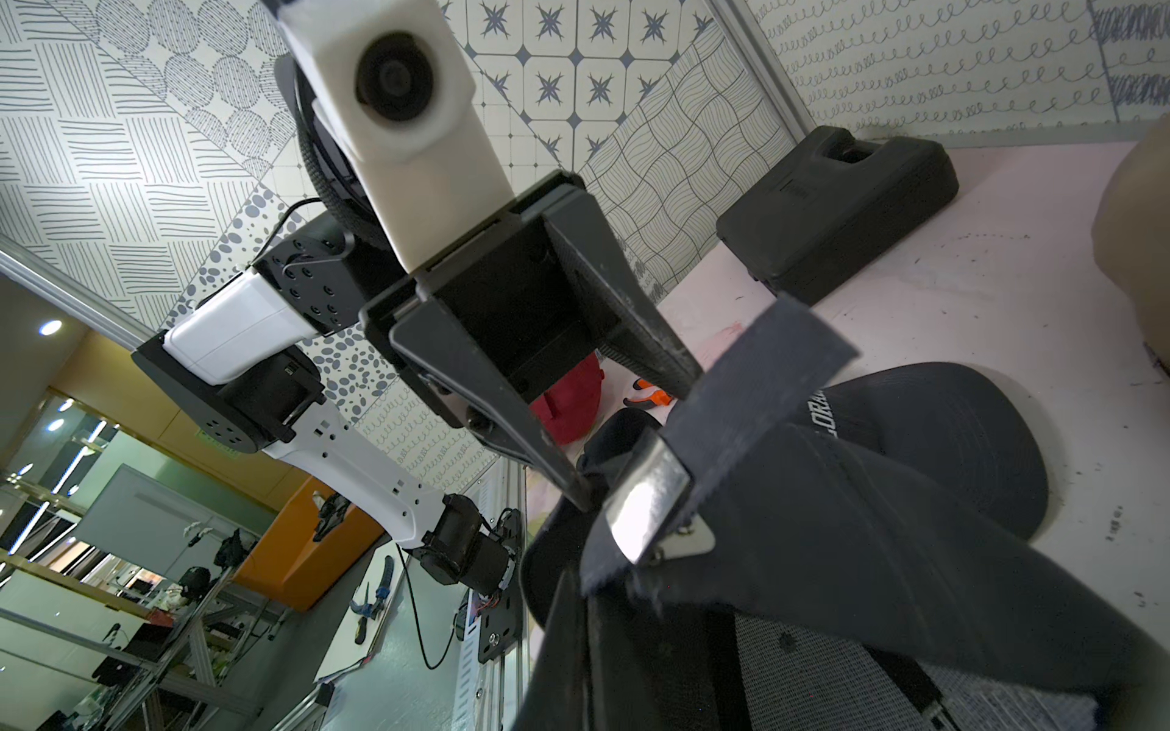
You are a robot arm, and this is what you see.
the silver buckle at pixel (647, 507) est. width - 1.2 centimetres
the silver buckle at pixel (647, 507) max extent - 2.1 centimetres
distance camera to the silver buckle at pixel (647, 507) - 8.0 centimetres
